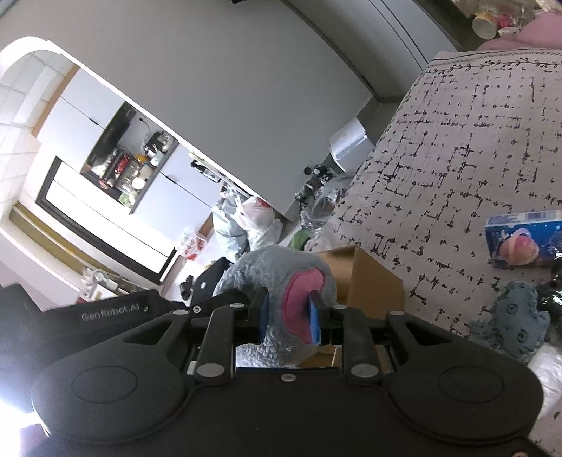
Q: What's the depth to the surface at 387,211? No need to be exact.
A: 322 millimeters
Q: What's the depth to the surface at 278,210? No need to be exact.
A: 1375 millimeters
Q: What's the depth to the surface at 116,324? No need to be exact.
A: 109 millimeters
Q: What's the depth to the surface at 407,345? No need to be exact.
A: 64 millimeters
